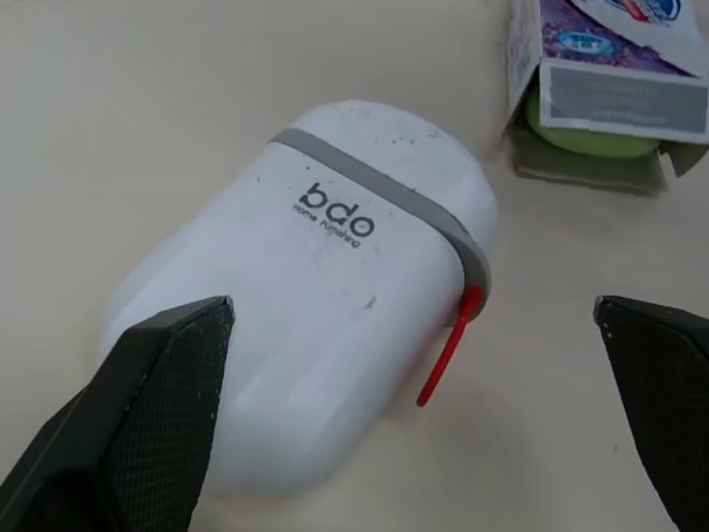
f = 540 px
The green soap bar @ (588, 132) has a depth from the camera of 19.3 centimeters.
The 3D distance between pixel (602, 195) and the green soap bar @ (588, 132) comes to 2.5 centimeters.
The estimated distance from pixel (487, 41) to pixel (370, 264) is 17.8 centimeters.
